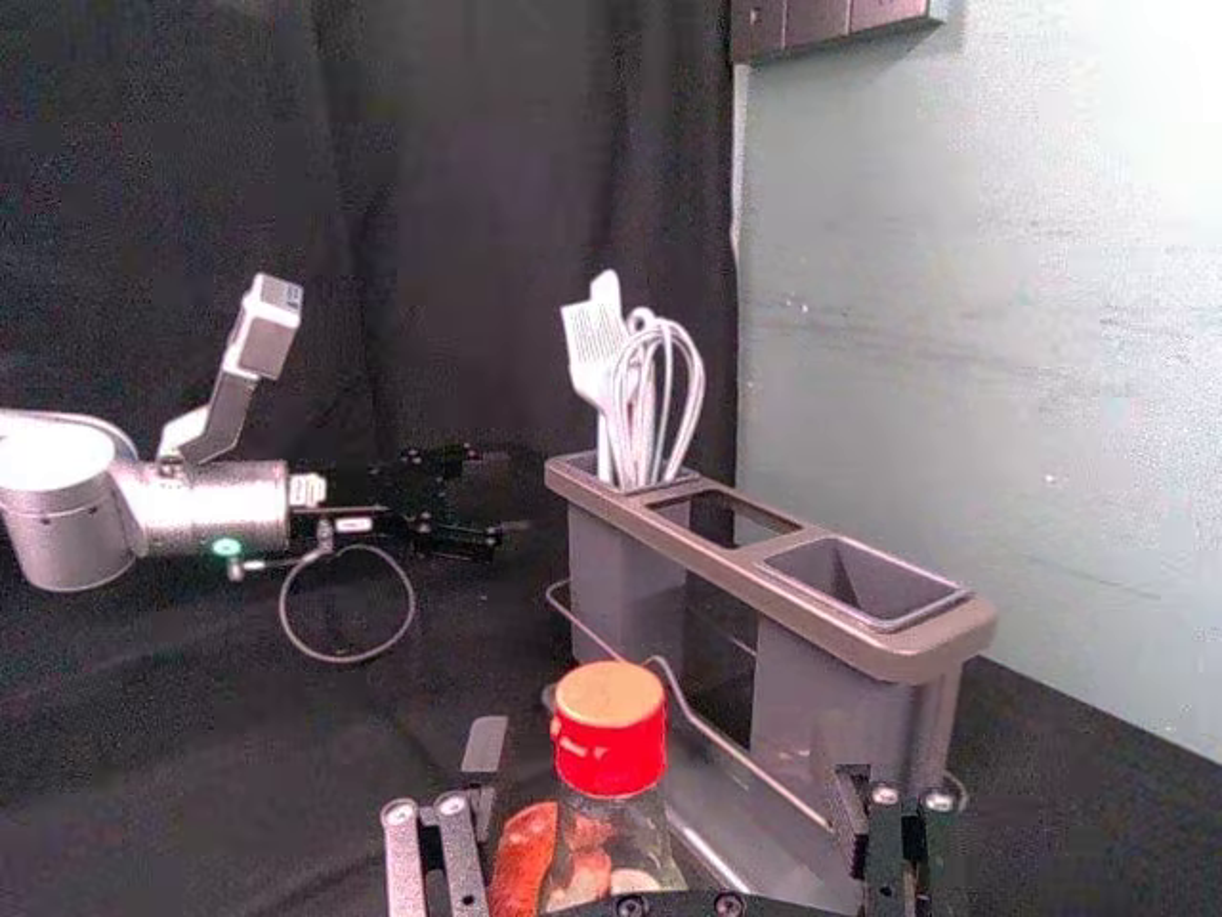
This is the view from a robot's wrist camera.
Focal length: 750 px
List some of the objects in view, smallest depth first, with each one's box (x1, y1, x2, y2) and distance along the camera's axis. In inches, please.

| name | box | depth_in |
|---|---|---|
| gray utensil holder | [546, 453, 997, 812] | 9.6 |
| white slotted spatula | [561, 271, 628, 483] | 15.2 |

